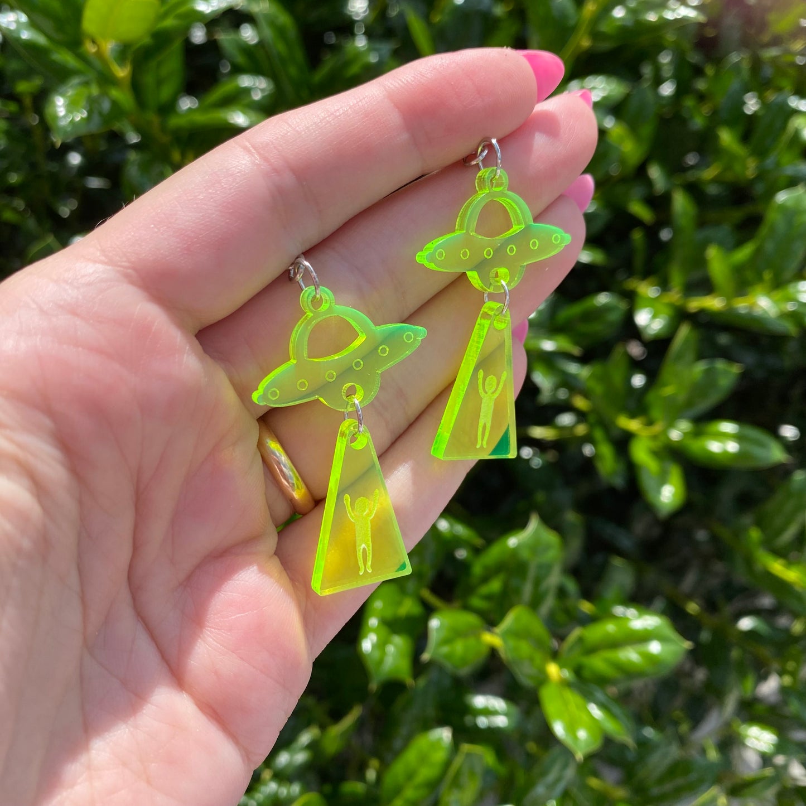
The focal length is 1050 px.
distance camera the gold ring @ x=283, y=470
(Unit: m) Roughly 0.180 metres
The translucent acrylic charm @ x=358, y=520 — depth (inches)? Roughly 7.1 inches
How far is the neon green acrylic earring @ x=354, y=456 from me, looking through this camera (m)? Roughly 0.182 metres
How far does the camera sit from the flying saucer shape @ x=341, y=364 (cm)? Roughly 17.9 centimetres
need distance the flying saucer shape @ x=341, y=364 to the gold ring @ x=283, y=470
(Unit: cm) Roughly 2.1 centimetres
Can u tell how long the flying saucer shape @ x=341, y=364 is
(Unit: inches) Roughly 1.2 inches
